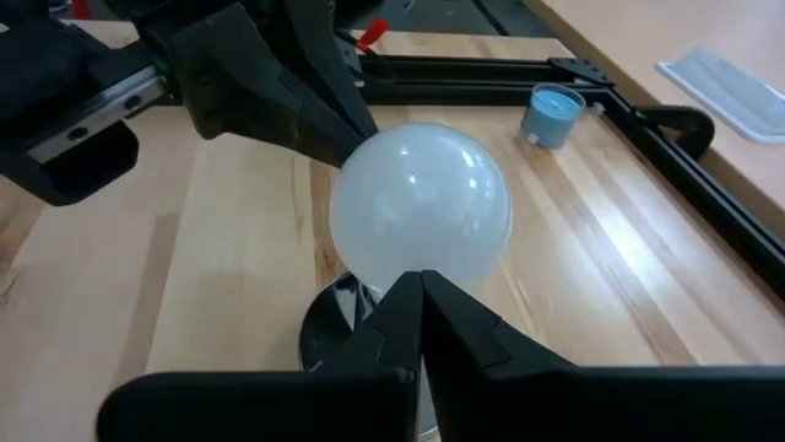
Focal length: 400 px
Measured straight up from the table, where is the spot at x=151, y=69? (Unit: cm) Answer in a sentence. Measured up from the table, the spot at x=151, y=69 is at 14.5 cm.
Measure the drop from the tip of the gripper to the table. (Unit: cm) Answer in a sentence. To bring its tips level with the table, the hand must descend 13.0 cm.
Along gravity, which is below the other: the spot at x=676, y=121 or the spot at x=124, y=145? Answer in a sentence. The one that's lower is the spot at x=676, y=121.
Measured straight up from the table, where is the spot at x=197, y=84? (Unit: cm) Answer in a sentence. Relative to the table, the height of the spot at x=197, y=84 is 14.4 cm.
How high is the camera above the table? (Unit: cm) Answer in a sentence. The lens's height over the table is 22.1 cm.
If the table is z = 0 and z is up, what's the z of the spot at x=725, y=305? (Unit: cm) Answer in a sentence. Measured up from the table, the spot at x=725, y=305 is at 0.0 cm.
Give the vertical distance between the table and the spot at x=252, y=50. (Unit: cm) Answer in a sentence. Relative to the table, the height of the spot at x=252, y=50 is 15.5 cm.
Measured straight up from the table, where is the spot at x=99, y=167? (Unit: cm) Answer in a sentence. Measured up from the table, the spot at x=99, y=167 is at 11.1 cm.
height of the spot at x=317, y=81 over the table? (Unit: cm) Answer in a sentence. Measured up from the table, the spot at x=317, y=81 is at 14.4 cm.
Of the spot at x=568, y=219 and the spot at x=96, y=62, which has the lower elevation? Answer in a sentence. Of the spot at x=568, y=219 and the spot at x=96, y=62, the spot at x=568, y=219 is lower.
